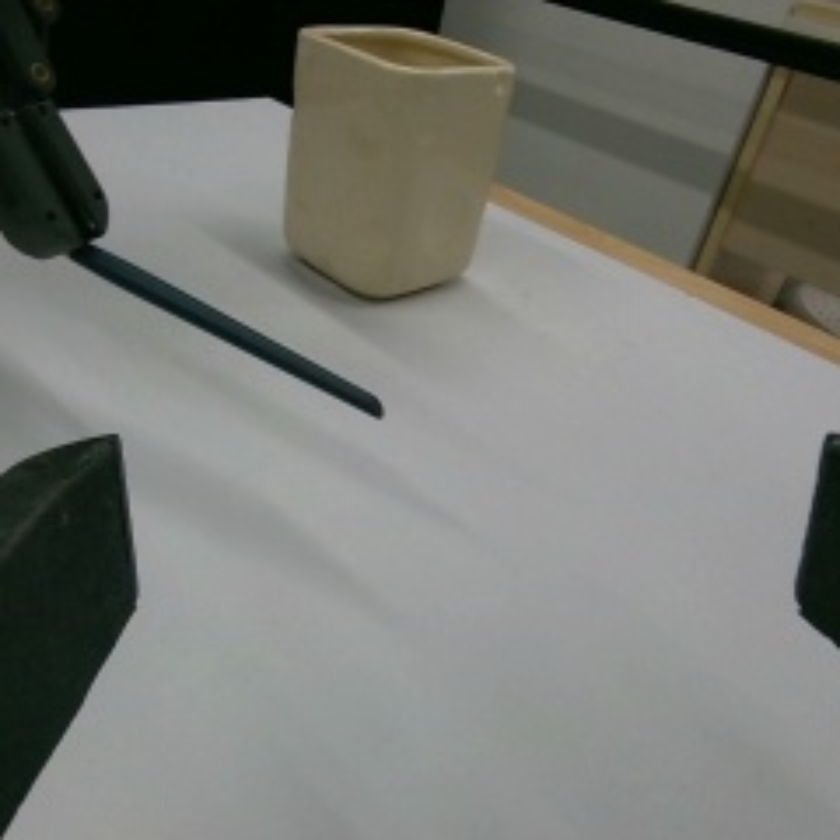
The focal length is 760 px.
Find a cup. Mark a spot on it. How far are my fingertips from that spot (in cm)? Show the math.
Where the fingertips would meet: pixel (461, 464), depth ~ 11.2 cm
Cup: pixel (400, 92), depth ~ 30.4 cm
Ahead = object depth - fingertip depth = 30.4 - 11.2 = 19.2 cm
Right of the fingertips ~ -0.9 cm
Down from the fingertips ~ -13.7 cm
Straight-line distance = sqrt(ahead**2 + right**2 + down**2) = sqrt(19.2**2 + (-0.9)**2 + (-13.7)**2) = 23.6 cm
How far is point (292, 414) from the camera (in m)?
0.280
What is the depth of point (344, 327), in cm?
34.2
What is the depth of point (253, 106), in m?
0.626
